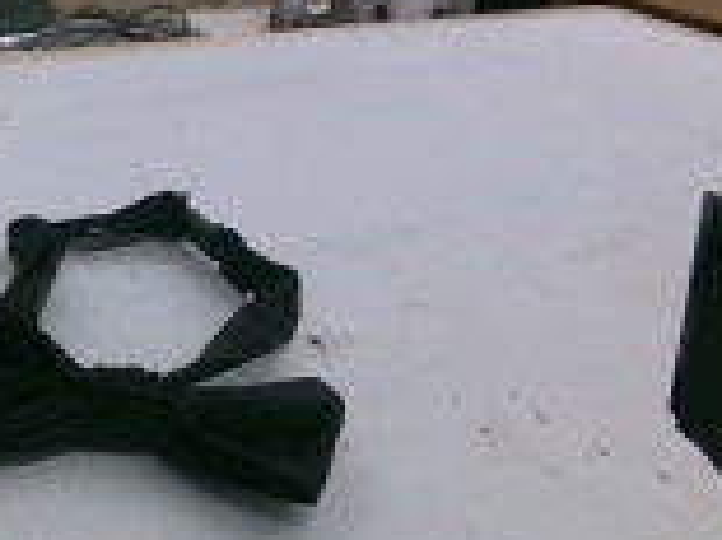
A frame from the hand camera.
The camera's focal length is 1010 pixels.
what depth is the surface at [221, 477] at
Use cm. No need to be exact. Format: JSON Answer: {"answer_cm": 21}
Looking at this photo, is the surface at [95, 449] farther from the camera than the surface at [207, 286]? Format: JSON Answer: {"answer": false}
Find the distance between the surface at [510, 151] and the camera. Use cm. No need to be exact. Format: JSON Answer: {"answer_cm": 44}
